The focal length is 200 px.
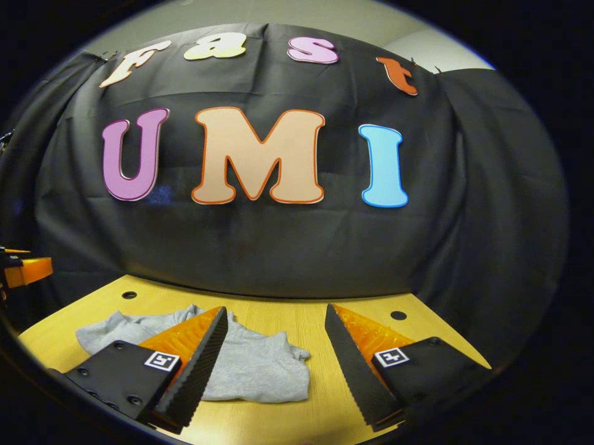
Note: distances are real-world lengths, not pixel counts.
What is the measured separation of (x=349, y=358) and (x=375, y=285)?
0.57 meters

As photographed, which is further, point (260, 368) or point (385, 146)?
point (385, 146)

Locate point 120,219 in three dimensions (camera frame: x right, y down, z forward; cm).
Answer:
(-53.0, -1.5, 42.6)

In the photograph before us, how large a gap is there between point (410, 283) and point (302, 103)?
779mm

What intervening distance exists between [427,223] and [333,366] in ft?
1.88

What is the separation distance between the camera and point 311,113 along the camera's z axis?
0.51 meters

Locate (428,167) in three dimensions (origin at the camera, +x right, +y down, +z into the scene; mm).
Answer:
(488, -229, 585)

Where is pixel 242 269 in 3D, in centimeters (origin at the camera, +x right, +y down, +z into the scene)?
(-15.0, 14.9, 52.0)

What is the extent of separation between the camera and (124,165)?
0.39 metres

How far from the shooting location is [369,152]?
1.776ft

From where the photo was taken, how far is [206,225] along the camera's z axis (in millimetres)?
491

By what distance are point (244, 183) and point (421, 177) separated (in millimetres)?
582

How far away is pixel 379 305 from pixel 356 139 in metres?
0.59

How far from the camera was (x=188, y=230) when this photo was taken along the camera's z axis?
0.49 metres

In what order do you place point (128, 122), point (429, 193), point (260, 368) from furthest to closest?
point (429, 193) > point (128, 122) > point (260, 368)

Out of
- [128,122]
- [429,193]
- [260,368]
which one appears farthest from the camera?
[429,193]

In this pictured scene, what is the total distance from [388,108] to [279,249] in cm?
68.5

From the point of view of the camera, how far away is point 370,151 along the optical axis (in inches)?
21.33

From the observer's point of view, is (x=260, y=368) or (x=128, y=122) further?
(x=128, y=122)

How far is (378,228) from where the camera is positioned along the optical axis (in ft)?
1.78

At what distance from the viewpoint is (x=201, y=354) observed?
64mm

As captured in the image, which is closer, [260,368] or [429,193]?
[260,368]

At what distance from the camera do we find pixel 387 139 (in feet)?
1.81
